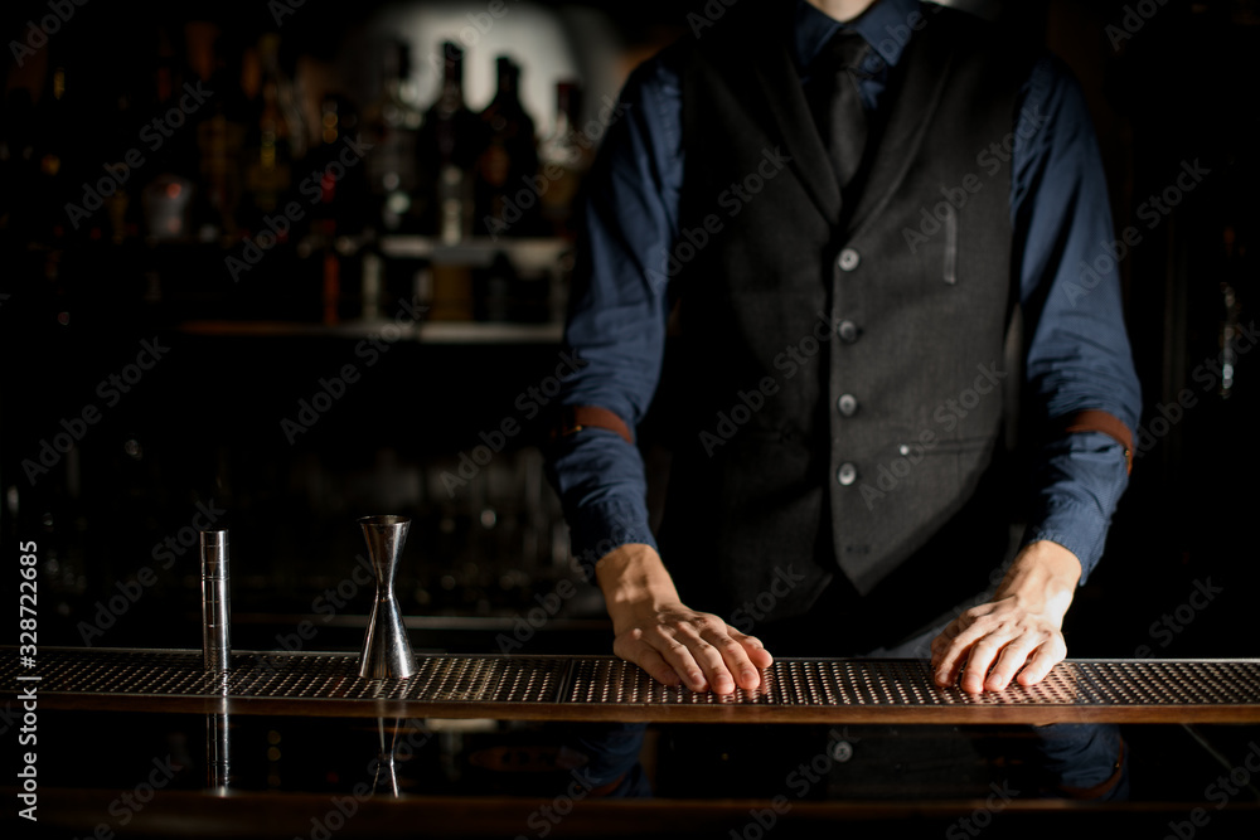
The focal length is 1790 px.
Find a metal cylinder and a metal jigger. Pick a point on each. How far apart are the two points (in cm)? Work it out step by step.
Metal cylinder: at (216, 602), depth ≈ 135.2 cm
Metal jigger: at (386, 603), depth ≈ 133.9 cm
Offset across the image ≈ 13.0 cm
Depth offset = 135.2 − 133.9 = 1.3 cm
Straight-line distance = √(offset across the image² + depth offset²) = √(13.0² + 1.3²) = 13.1 cm
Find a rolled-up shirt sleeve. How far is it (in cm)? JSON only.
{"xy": [1069, 316], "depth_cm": 161.3}
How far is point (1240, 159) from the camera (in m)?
1.98
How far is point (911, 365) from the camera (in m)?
1.63
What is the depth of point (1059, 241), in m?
1.64
